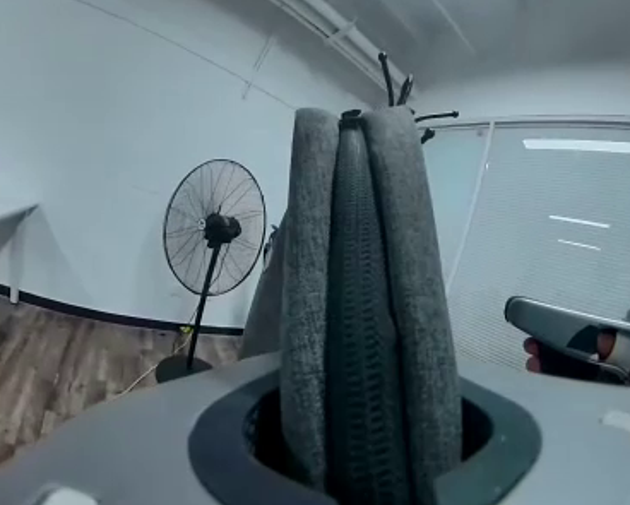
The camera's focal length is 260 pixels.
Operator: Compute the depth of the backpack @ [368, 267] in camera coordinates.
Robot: 0.08 m
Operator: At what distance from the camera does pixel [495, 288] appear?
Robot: 1.24 m
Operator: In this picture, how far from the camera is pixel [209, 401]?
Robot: 0.07 m
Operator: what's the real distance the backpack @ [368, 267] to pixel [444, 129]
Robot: 2.07 m
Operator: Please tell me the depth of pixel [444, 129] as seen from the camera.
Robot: 1.66 m
